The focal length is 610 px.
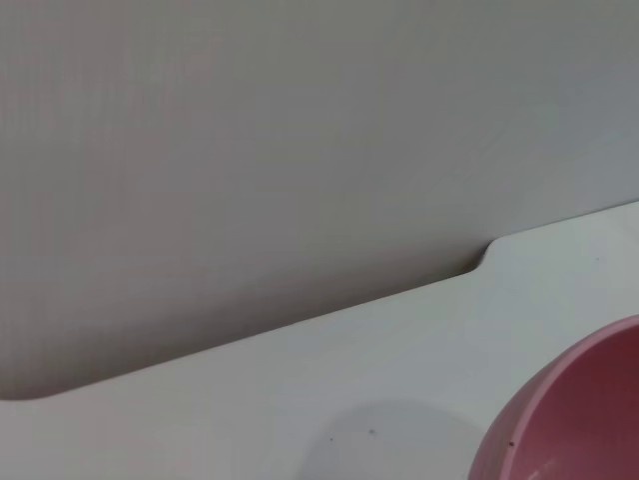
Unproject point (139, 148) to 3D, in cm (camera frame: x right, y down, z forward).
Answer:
(-7.4, -4.0, 26.1)

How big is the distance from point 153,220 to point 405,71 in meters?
0.145

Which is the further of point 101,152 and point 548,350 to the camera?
point 548,350

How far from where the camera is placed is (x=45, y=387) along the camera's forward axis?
0.343 m

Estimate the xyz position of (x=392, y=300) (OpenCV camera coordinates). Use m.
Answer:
(0.055, 0.040, 0.415)

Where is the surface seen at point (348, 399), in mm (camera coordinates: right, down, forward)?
(20, 89, 345)

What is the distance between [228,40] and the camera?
0.801ft

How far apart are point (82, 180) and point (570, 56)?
286mm

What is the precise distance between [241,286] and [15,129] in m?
0.168

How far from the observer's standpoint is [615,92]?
1.391 feet

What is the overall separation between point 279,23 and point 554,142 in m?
0.259

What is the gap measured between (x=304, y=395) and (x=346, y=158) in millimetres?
134

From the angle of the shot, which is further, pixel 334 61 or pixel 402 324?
pixel 402 324

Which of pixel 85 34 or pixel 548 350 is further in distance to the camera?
pixel 548 350

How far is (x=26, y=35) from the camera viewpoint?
8.09 inches

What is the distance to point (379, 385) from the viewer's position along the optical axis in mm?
357

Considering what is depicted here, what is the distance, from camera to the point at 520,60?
1.136ft

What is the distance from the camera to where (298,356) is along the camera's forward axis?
360 mm

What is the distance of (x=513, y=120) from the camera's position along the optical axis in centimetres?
38.6

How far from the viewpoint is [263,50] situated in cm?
25.5

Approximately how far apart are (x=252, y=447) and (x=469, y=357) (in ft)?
0.512
